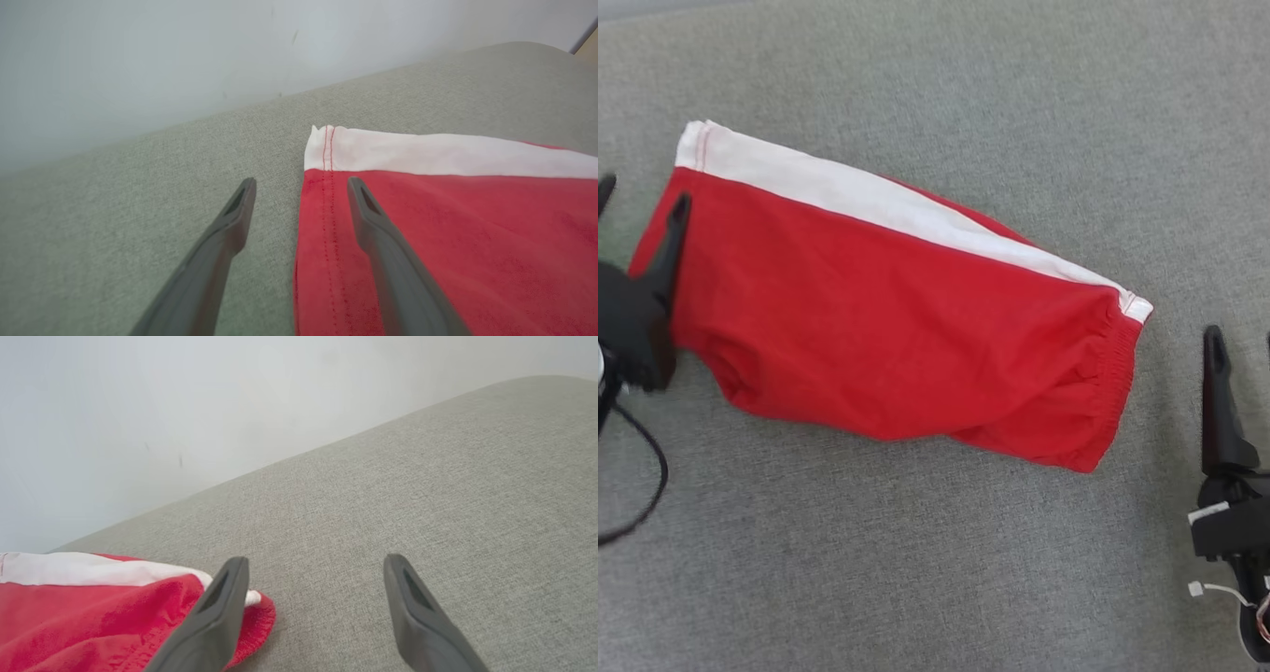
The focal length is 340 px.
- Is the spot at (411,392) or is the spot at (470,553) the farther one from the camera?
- The spot at (411,392)
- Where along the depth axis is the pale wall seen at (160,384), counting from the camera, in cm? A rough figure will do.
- About 53 cm
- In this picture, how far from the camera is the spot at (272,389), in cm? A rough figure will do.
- About 54 cm
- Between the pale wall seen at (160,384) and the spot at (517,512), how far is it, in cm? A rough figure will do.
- About 50 cm
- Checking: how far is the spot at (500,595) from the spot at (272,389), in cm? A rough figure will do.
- About 47 cm
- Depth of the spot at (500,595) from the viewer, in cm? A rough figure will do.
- About 14 cm
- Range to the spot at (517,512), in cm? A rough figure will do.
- About 18 cm
